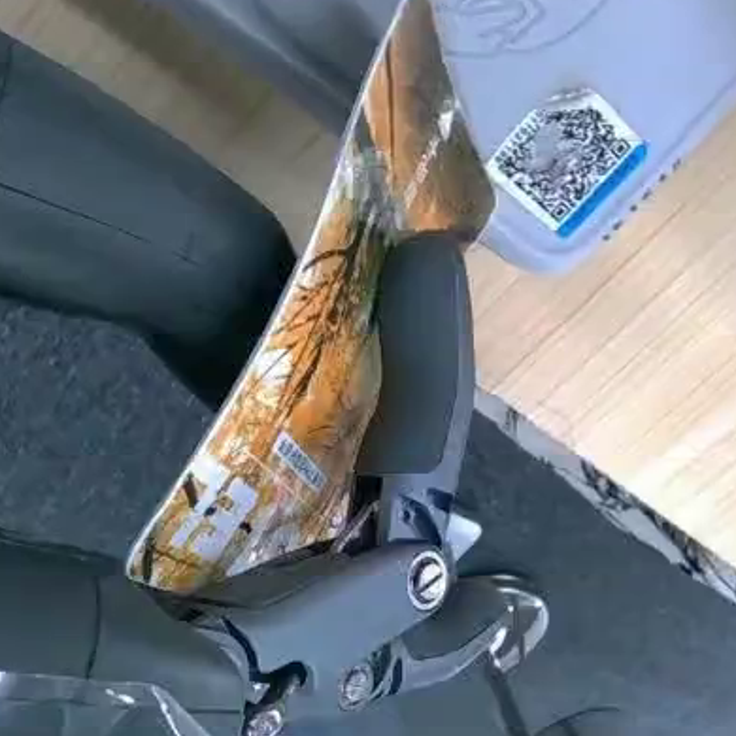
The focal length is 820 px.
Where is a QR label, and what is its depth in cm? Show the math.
Pixel: (574, 150)
Endpoints: (522, 201), (614, 109)
Span in the image = √((614 − 522)² + (201 − 109)²) = 130 px
True span ≈ 2.2 cm
Distance = focal length × true span ÷ span in the image = 820 × 2.2 ÷ 130 = 13.9 cm
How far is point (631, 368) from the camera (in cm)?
22.6
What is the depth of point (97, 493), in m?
1.212
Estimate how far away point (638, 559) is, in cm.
165.9
